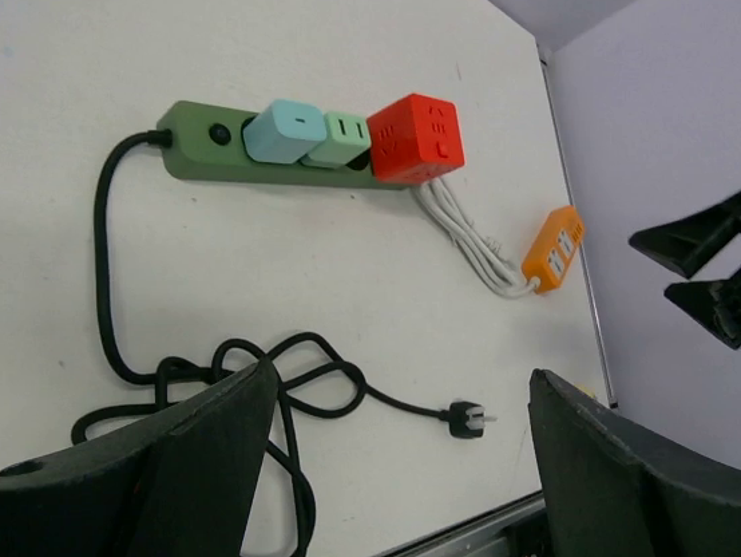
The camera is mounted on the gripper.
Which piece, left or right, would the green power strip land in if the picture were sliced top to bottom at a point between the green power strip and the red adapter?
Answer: Left
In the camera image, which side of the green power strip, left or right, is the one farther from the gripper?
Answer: Left
